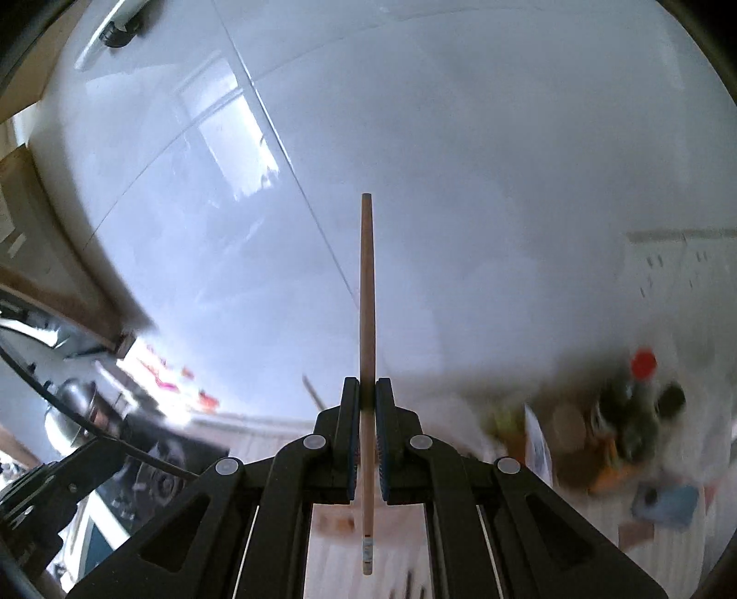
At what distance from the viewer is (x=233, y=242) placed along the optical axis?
0.255 metres

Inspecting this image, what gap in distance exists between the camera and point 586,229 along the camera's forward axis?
6.85 inches

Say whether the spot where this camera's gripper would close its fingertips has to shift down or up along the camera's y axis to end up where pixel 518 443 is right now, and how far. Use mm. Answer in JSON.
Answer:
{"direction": "down", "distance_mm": 126}

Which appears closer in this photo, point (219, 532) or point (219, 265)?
point (219, 532)

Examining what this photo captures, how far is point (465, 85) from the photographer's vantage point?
0.421ft

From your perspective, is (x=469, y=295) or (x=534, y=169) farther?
(x=469, y=295)

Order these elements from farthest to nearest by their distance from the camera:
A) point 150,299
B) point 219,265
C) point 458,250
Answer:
1. point 150,299
2. point 219,265
3. point 458,250

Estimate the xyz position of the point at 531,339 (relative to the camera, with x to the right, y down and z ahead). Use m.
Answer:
(0.181, 0.031, 0.272)

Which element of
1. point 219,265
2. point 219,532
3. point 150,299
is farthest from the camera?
point 150,299

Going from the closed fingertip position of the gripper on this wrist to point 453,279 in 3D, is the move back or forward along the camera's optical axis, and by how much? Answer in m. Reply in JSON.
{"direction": "forward", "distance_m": 0.113}

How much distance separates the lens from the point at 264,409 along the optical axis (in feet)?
1.754

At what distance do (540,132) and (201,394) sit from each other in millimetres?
740

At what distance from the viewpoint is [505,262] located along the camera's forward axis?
0.219 metres

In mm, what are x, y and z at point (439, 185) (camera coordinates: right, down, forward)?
(53, -92, 187)

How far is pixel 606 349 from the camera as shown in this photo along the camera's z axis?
256mm

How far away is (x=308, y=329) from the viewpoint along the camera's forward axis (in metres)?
0.326

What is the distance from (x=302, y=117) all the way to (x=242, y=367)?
0.384m

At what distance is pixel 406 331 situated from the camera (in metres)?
0.299

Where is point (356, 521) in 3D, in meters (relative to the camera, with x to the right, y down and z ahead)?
(-0.010, 0.209, 0.225)

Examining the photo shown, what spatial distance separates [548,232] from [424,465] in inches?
8.16

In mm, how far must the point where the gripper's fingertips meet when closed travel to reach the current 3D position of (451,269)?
147

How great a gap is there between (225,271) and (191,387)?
437 millimetres

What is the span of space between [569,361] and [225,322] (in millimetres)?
453

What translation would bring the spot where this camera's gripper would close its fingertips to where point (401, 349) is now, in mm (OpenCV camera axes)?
(39, 6, 189)

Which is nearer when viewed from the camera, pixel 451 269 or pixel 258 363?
pixel 451 269

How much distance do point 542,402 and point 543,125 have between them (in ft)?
1.210

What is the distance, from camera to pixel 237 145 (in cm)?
18.4
